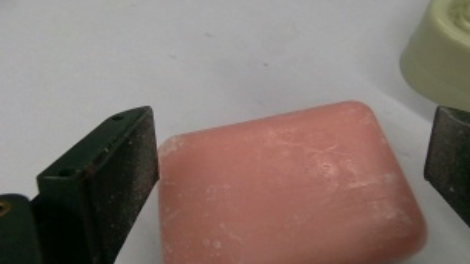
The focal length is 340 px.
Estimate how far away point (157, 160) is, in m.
0.098
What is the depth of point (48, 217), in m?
0.063
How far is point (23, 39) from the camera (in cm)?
18.2
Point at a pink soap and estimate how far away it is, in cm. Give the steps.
Position in the image: (289, 211)
Endpoints: (161, 226), (405, 177)
Size in pixels = √((405 − 161)² + (226 − 177)²) = 249 px
True size ≈ 7.5 cm
Distance = focal length × true size ÷ size in pixels = 340 × 7.5 ÷ 249 = 10.2 cm
